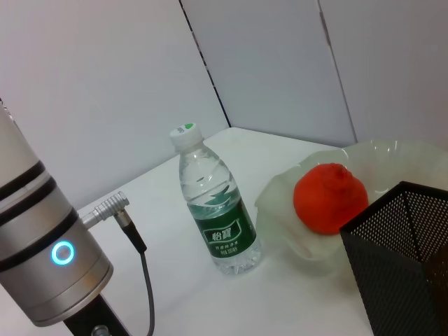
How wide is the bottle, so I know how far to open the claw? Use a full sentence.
A grasp on the bottle requires a jaw opening of about 59 millimeters.
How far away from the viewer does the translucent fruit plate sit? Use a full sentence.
The camera's distance to the translucent fruit plate comes out to 517 millimeters.
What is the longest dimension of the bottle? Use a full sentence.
The estimate for the length of the bottle is 178 millimeters.
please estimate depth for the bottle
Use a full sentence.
Judging by eye, the bottle is 450 millimeters from the camera.
